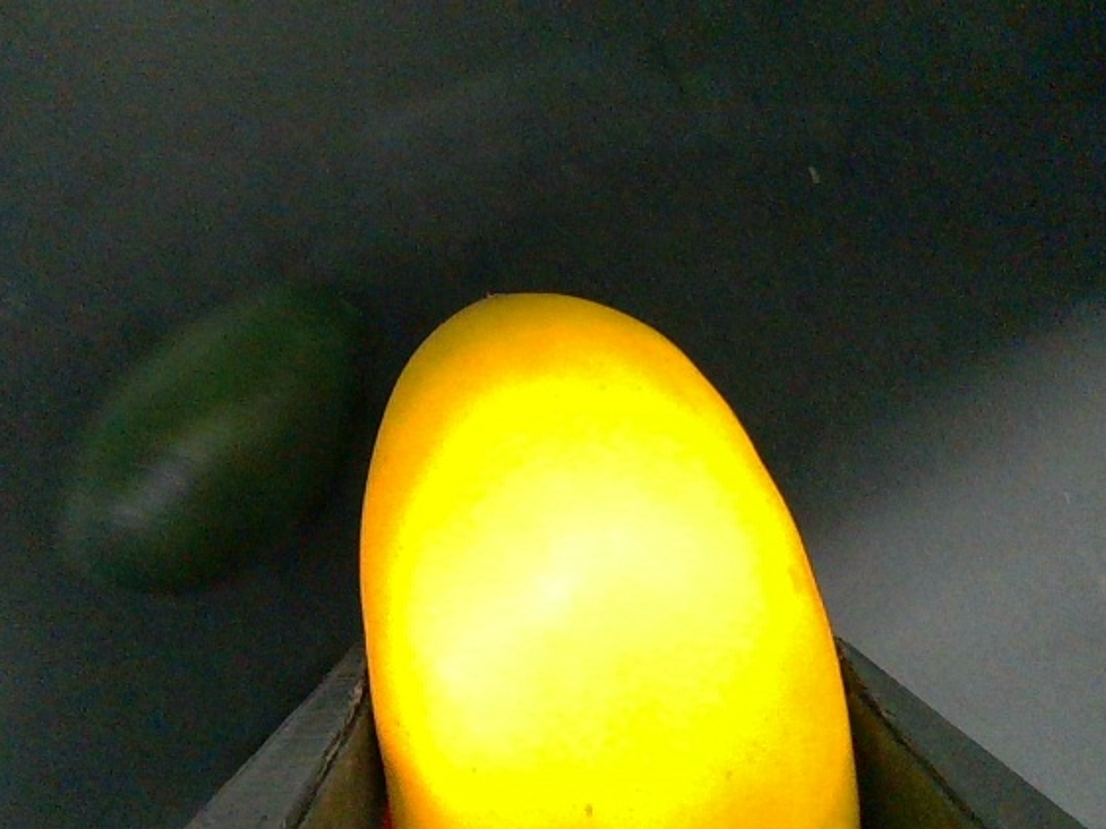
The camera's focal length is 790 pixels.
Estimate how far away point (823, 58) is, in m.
0.25
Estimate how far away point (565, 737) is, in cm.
7.1
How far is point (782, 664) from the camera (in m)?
0.07
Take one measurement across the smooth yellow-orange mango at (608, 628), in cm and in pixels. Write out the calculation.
True size ≈ 4.8 cm
Opposite edges: (366, 654), (824, 605)
Size in the image = √((824 - 366)² + (654 - 605)²) = 461 px
